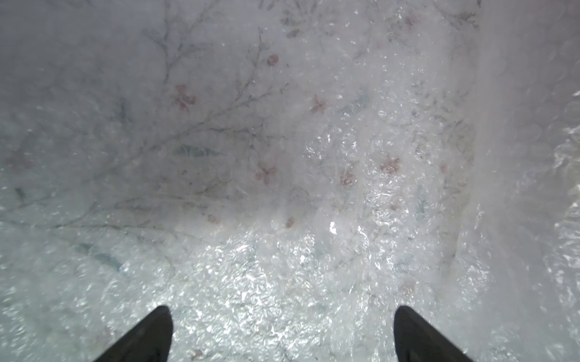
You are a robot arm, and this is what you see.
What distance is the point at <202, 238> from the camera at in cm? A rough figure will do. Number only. 14
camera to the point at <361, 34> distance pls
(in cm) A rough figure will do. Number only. 15
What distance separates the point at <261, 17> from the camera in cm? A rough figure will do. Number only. 14
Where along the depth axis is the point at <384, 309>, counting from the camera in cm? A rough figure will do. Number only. 18
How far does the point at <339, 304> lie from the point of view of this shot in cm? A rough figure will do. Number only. 17
